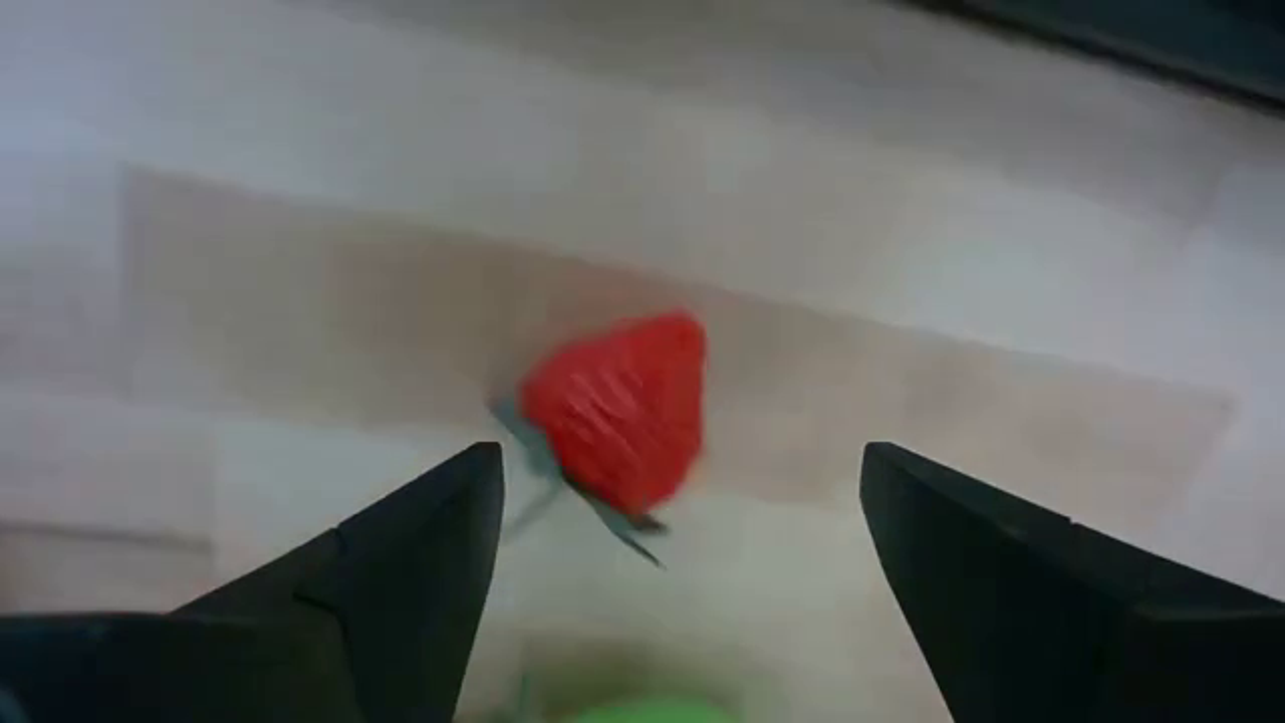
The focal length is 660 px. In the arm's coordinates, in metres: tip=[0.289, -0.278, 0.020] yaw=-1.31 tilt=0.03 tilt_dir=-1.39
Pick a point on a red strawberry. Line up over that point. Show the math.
Red strawberry: pixel (619, 410)
Spot straight below the gripper: (703, 471)
Offset right in the picture ~ -0.014 m
Offset up in the picture ~ 0.013 m
Picture right, in the arm's axes = (cos(yaw), sin(yaw)) = (cos(-1.31), sin(-1.31)) = (0.258, -0.966)
Picture up, in the arm's axes = (-sin(yaw), cos(yaw)) = (0.966, 0.258)
Move = offset right * picture right + offset up * picture up = -0.014 * (0.258, -0.966) + 0.013 * (0.966, 0.258) = (0.009, 0.017) m
Goal = tip + move = (0.289, -0.278) + (0.009, 0.017) = (0.298, -0.261) m
Distance to move = sqrt(0.009**2 + 0.017**2) = 0.019 m
Lined up to begin with (within 0.02 m)? 0.019 < 0.02, so yes
